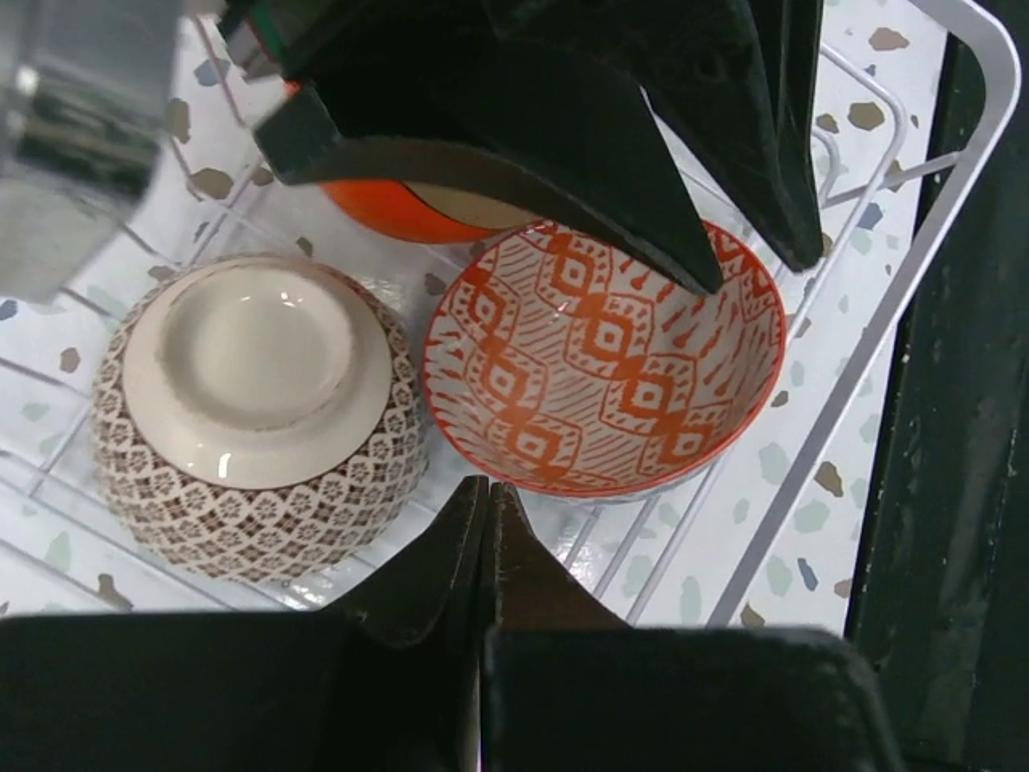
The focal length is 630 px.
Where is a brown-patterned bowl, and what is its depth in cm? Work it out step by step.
Location: (259, 425)
Endpoints: (94, 442), (418, 396)
Apparent size = √((418 - 94)² + (442 - 396)²) = 327 px
Real size ≈ 9.4 cm
Distance from the camera = focal length × real size / apparent size = 630 × 9.4 / 327 = 18.1 cm
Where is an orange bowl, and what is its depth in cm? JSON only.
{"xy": [584, 378], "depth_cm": 25.0}
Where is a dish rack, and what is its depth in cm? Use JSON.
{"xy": [248, 216], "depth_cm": 26.7}
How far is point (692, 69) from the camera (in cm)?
10.0
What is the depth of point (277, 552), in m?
0.19
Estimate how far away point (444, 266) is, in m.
0.28
